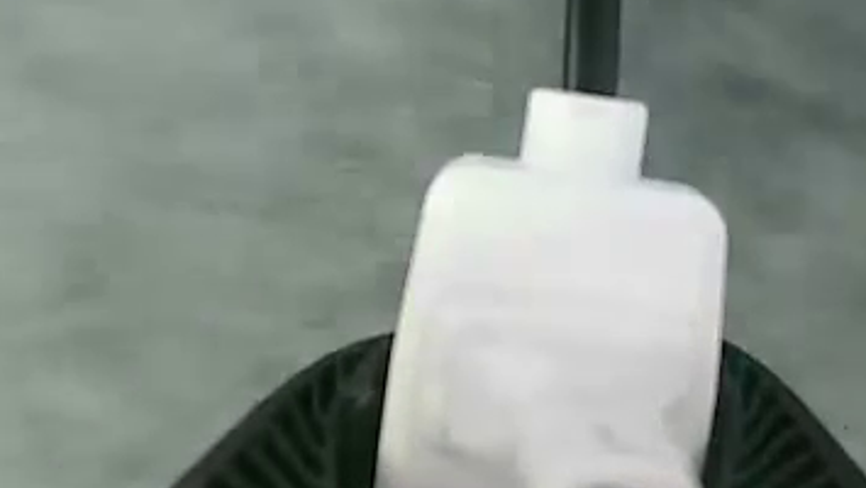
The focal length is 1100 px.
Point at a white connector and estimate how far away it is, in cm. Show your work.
Position in the image: (557, 347)
Edge pixels: (388, 377), (710, 422)
Size in the image = √((710 − 388)² + (422 − 377)²) = 325 px
Real size ≈ 3.2 cm
Depth = focal length × real size / size in the image = 1100 × 3.2 / 325 = 10.8 cm
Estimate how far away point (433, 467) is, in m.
0.107
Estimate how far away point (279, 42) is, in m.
0.177
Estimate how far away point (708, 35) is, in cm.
18.2
